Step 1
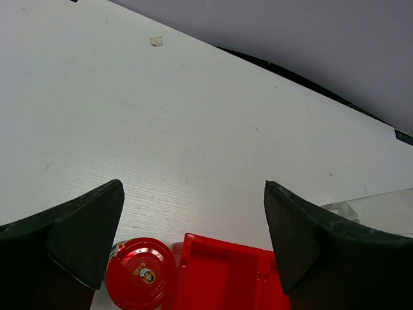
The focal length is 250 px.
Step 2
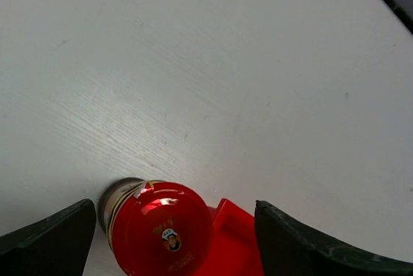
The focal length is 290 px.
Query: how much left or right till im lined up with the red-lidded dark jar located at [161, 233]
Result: 0.3 inches left.
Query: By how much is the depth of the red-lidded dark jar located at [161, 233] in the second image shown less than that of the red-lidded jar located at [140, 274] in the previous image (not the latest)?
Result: 2.3 inches.
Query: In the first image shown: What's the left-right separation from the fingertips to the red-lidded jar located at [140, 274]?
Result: 2.0 inches left.
